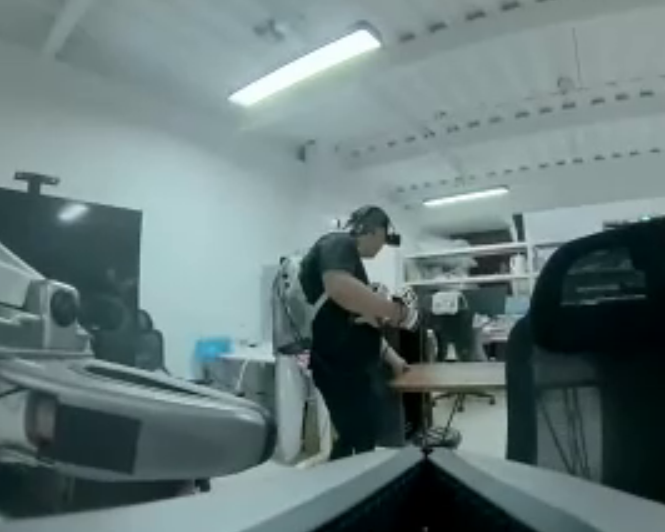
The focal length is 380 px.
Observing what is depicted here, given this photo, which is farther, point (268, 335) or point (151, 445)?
point (268, 335)

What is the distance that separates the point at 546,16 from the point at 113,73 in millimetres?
3153

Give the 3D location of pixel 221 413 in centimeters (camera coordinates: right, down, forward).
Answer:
(-4.3, 5.4, 13.9)

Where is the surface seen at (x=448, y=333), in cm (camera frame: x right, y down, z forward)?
(117.7, 70.1, 370.3)

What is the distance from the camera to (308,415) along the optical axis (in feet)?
8.917

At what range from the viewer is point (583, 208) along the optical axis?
382.7 cm

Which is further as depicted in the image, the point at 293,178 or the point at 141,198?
the point at 293,178

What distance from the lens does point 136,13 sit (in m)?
2.193

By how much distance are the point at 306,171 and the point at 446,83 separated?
74.83 inches

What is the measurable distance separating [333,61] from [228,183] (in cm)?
178.6

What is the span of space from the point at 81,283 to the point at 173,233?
41.21 inches

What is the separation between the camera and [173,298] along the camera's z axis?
3080 mm

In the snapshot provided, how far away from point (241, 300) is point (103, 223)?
4.954 feet

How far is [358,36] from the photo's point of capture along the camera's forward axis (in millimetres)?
1883

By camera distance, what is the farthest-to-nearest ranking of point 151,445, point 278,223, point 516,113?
point 278,223
point 516,113
point 151,445

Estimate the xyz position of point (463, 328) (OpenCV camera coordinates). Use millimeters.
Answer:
(1307, 637, 3604)

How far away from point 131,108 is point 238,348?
208.6 cm

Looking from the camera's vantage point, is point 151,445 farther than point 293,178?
No

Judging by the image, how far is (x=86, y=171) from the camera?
2.655 meters

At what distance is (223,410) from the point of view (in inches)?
5.53

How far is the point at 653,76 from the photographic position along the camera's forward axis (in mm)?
2227

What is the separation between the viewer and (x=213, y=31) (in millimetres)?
2423

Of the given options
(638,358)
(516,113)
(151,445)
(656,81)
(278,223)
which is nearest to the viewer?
(151,445)
